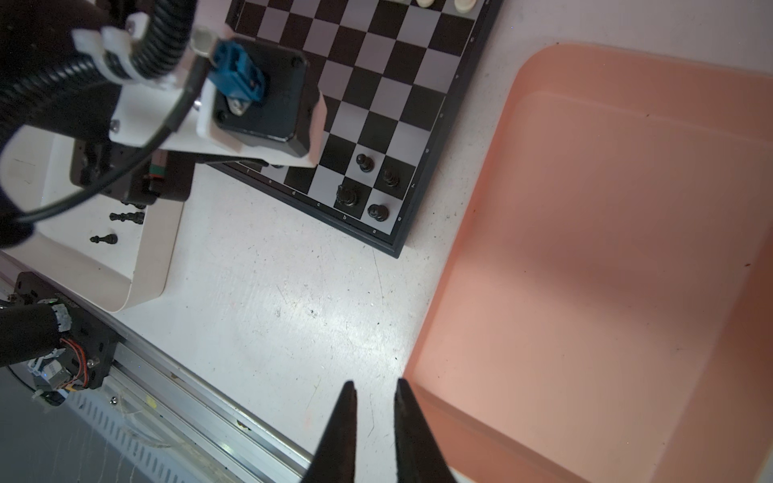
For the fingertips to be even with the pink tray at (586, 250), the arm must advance 110 mm.
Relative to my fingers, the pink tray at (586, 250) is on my right.
